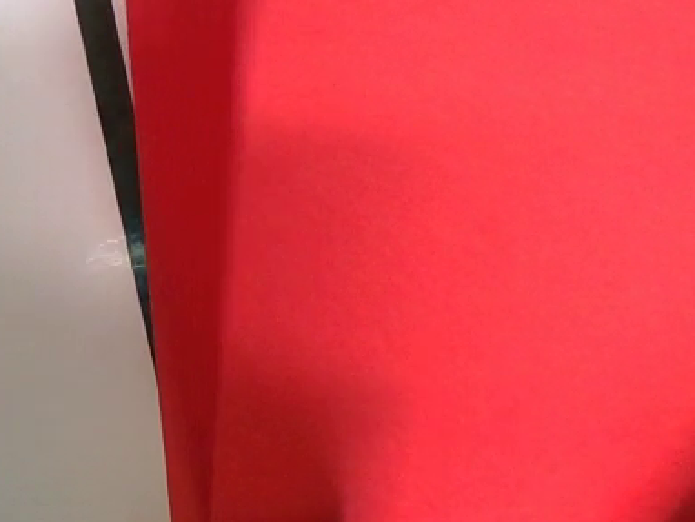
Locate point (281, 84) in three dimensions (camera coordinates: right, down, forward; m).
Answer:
(-0.008, -0.021, 0.086)

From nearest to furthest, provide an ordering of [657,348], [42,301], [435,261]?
1. [42,301]
2. [435,261]
3. [657,348]

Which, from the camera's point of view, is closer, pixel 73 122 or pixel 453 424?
pixel 73 122

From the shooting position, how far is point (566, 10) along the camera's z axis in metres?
0.107

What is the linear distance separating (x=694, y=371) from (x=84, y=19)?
0.113 metres

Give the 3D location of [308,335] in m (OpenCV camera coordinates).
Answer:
(-0.005, 0.009, 0.090)

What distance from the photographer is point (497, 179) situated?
10.3cm

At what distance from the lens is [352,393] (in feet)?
0.305

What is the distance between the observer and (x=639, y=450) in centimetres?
12.2

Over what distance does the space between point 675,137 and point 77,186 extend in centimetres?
9.6

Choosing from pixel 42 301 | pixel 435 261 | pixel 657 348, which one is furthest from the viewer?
pixel 657 348

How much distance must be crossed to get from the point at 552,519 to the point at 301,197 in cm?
6.6

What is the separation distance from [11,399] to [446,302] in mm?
56

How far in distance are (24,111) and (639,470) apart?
10.9cm

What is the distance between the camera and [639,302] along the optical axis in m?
0.120

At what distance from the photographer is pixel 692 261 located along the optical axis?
127 mm

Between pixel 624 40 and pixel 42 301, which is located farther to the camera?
pixel 624 40

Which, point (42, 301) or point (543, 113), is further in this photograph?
point (543, 113)

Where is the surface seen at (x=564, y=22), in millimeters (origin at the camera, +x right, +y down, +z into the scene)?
(31, -34, 107)

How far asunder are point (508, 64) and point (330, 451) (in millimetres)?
58

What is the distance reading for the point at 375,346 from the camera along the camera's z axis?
0.309 feet

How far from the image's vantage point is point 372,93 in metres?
0.092

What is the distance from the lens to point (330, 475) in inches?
3.63
